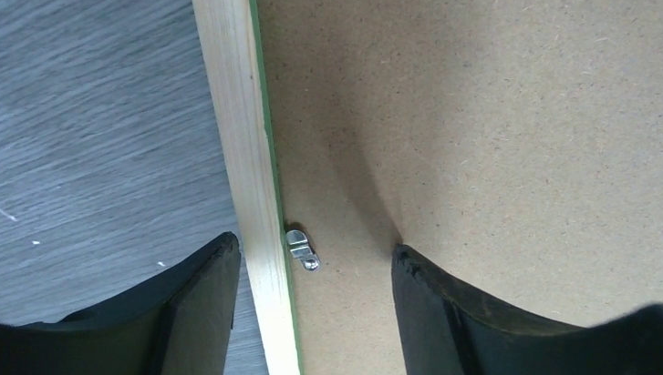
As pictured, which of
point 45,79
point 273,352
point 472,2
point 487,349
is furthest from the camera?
point 273,352

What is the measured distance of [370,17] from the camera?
113mm

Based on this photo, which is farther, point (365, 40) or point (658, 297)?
point (658, 297)

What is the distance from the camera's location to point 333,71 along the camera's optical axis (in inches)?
4.79

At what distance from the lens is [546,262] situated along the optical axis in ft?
0.513

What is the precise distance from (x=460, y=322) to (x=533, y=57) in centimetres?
8.2

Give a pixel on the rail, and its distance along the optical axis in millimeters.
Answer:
[239, 118], 126 millimeters

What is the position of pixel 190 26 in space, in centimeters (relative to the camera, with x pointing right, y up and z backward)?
(-4.4, 5.0, -12.2)

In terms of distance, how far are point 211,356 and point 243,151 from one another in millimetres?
65

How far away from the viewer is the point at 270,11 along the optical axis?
115 millimetres

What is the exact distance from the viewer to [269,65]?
4.81 inches

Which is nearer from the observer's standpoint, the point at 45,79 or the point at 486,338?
the point at 486,338

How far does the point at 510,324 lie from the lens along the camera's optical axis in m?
0.070

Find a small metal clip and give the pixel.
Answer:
(302, 249)

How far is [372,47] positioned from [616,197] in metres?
0.101

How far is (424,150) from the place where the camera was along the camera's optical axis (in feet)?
0.438

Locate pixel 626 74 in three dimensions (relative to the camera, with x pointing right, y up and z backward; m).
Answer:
(0.085, 0.033, -0.115)

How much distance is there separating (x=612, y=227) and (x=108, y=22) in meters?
0.186

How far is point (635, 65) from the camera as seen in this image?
114 mm
